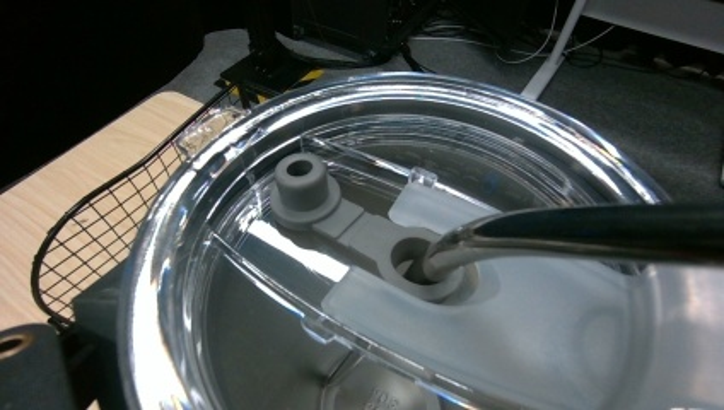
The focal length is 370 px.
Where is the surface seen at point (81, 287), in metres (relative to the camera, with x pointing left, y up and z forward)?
(0.272, -0.081, 0.357)

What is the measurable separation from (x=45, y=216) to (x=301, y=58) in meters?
1.32

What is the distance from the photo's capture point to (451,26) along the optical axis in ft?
5.92

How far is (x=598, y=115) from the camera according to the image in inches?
57.60

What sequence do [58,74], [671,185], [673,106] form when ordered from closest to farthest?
[58,74] → [671,185] → [673,106]

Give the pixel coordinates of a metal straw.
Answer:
[579,234]

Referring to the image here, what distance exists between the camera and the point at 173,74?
1324 millimetres

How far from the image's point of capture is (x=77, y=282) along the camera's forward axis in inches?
14.20

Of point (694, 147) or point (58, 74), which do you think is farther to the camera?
point (694, 147)

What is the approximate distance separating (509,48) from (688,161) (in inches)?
32.17

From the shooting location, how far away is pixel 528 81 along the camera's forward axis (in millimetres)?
1580

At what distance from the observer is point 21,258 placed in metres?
0.38

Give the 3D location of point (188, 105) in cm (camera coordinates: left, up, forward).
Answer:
(24.5, 14.1, 52.5)

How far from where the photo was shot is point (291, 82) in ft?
4.83

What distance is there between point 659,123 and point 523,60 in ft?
1.96

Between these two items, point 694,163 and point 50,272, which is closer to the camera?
point 50,272

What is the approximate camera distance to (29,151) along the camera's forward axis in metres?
0.95

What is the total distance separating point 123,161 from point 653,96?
6.243 feet
